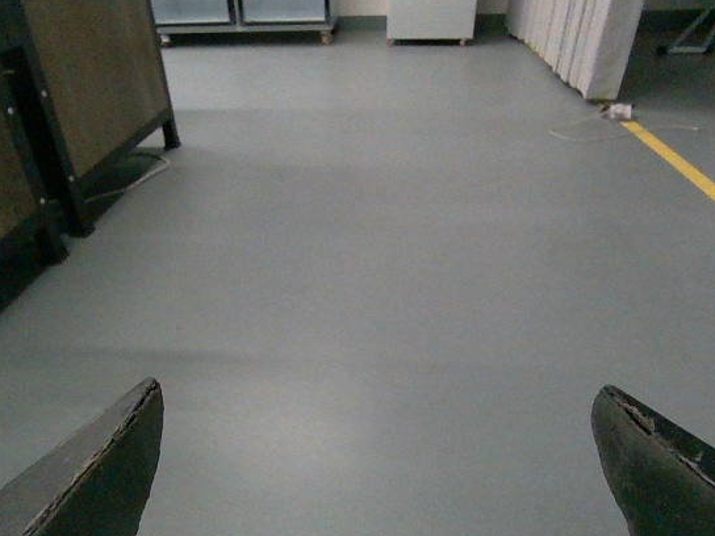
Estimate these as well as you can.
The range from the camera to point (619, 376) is 866 millimeters.
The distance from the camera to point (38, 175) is 1149 millimeters.
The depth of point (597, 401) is 101 millimeters.
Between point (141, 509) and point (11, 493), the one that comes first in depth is point (11, 493).
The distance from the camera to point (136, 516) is 85 millimeters.
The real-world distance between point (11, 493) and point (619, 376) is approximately 942 millimeters.
